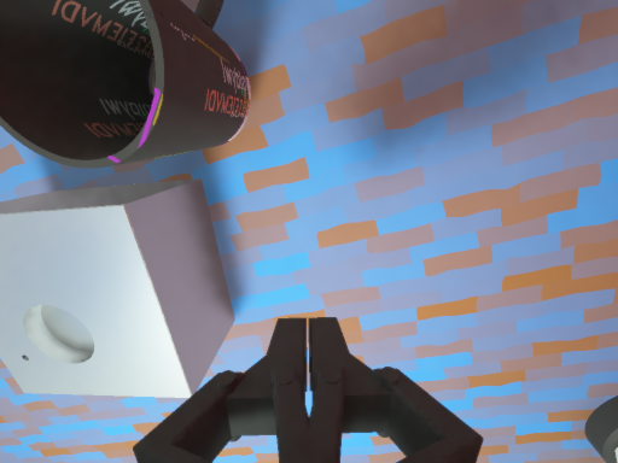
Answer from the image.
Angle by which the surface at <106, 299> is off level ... 0°
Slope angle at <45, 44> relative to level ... 89°
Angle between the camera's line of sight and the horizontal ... 68°
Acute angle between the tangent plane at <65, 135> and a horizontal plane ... 89°
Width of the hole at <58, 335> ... 1.7 inches
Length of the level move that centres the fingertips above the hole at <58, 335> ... 6.2 inches
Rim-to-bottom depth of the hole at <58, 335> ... 0.4 inches
